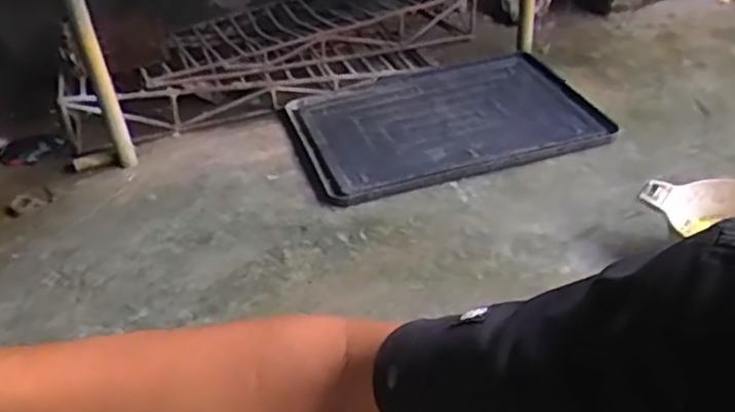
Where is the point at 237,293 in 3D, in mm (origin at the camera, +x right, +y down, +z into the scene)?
(-248, 168, 1402)

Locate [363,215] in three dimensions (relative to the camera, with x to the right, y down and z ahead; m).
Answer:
(-0.008, 0.020, 1.542)

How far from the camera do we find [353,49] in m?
2.112

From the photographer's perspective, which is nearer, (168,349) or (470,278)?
(168,349)

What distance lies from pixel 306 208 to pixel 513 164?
50.1cm

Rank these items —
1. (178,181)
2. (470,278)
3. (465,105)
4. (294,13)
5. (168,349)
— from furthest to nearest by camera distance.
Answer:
(294,13) > (465,105) > (178,181) > (470,278) > (168,349)

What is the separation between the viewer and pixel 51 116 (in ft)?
6.804

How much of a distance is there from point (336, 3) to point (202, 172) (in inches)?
29.54

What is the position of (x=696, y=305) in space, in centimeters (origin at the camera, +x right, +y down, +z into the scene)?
(13.0, 4.0, 29.0)

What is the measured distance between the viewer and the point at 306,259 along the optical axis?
4.845 ft

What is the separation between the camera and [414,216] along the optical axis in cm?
154.8

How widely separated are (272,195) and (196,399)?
4.072 feet

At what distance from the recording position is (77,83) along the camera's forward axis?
1857mm

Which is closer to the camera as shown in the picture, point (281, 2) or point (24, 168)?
point (24, 168)

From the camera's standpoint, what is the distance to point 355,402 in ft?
1.369

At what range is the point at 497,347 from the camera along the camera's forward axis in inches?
13.82

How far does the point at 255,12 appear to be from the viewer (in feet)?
7.161

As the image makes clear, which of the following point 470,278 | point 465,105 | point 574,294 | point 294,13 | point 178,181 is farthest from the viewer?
point 294,13

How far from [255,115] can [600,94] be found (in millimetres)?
908

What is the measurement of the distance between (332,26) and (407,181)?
0.729 m

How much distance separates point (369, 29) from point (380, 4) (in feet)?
0.374

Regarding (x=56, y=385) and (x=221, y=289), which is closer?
(x=56, y=385)

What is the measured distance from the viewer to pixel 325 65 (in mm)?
2051
